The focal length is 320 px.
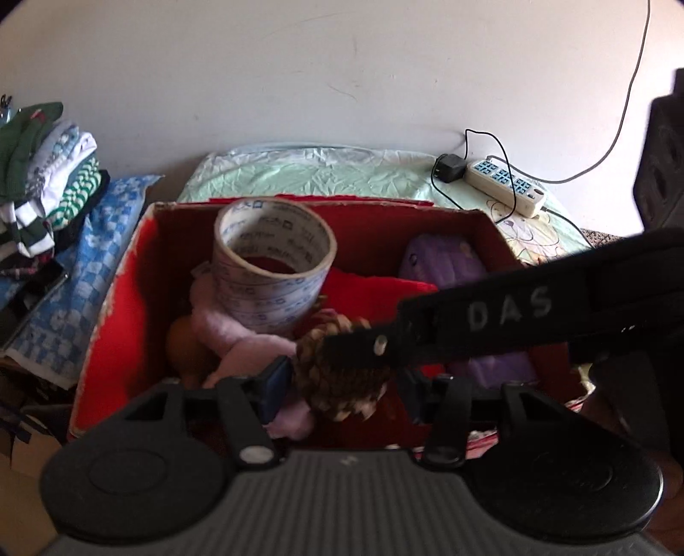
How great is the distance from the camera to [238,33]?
1.296 ft

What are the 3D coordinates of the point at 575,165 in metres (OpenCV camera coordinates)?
(0.584, -0.312, 0.643)

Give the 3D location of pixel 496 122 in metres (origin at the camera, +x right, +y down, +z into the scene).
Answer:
(0.306, -0.344, 0.566)

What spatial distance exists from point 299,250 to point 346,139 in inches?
17.00

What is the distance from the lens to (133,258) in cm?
17.9

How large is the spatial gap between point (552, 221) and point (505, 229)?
14.9cm

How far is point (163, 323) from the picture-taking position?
0.226 meters

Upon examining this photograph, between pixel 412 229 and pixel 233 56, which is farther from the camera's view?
pixel 233 56

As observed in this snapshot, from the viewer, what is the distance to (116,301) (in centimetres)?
15.4

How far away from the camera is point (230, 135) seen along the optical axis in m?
0.538

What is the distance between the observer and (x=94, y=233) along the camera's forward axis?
14.66 inches

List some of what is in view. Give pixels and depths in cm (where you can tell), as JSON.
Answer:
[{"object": "green bear-print cloth", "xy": [325, 171], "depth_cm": 52.8}, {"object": "white power strip", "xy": [505, 186], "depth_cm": 52.7}, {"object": "pink plush", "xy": [231, 334], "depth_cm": 18.9}, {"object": "black adapter", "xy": [449, 169], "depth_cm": 54.3}, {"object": "tape roll", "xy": [274, 265]}, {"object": "red box", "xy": [145, 240], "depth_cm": 19.9}]

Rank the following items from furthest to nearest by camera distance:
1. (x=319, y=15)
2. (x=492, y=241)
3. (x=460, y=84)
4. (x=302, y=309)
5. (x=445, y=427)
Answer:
(x=460, y=84) → (x=319, y=15) → (x=492, y=241) → (x=302, y=309) → (x=445, y=427)

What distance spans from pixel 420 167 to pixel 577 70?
0.468 metres

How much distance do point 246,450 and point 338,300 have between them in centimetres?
17.2

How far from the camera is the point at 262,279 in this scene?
0.175 meters

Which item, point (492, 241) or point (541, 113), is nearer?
point (492, 241)

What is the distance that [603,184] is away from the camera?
68.4 centimetres
